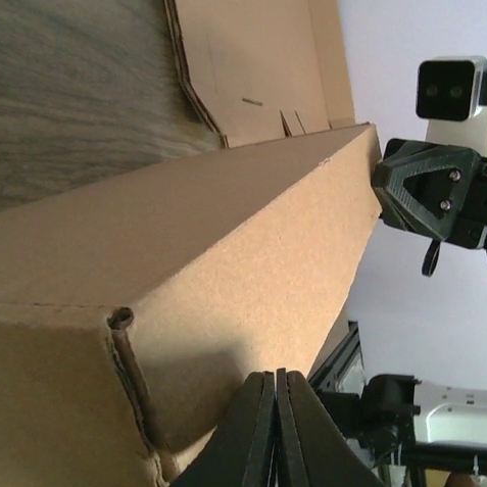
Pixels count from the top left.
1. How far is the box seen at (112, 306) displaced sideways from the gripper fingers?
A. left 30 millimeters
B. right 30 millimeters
A. left 30 millimeters
